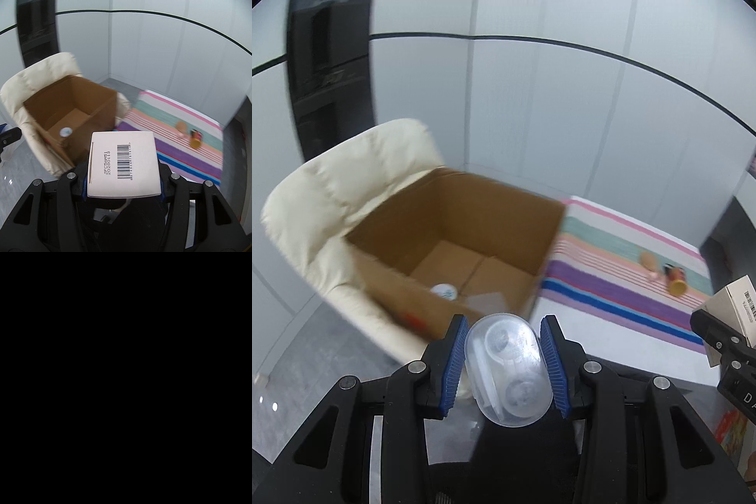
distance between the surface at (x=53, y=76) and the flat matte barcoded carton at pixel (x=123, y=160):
28.2 inches.
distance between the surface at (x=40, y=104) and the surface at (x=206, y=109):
61.6 inches.
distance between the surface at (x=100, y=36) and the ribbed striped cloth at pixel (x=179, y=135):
54.8 inches.
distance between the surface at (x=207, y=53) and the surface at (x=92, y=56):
50.8 inches.
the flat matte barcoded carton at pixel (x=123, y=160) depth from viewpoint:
3.2 inches.
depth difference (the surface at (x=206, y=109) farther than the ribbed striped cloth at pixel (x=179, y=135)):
26.1 inches.
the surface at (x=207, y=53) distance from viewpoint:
31.5 inches.
